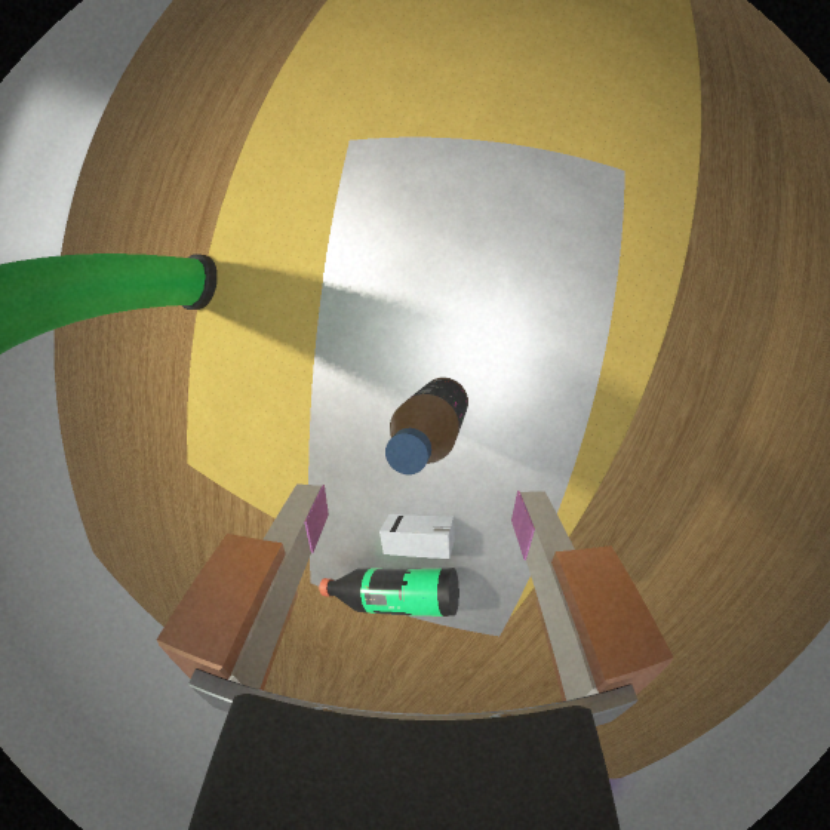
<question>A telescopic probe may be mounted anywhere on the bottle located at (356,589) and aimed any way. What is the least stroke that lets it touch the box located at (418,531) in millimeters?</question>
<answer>about 33 mm</answer>
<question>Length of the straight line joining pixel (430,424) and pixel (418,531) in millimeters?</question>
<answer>about 199 mm</answer>
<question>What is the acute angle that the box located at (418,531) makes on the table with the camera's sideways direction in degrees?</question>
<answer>about 6 deg</answer>
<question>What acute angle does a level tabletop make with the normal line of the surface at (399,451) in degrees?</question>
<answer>about 90 deg</answer>
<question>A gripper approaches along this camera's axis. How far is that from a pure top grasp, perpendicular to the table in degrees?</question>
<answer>about 20 deg</answer>
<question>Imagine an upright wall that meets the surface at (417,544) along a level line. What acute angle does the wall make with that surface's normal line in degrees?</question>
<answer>about 0 deg</answer>
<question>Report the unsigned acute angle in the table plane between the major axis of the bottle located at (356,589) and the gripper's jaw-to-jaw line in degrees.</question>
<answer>about 14 deg</answer>
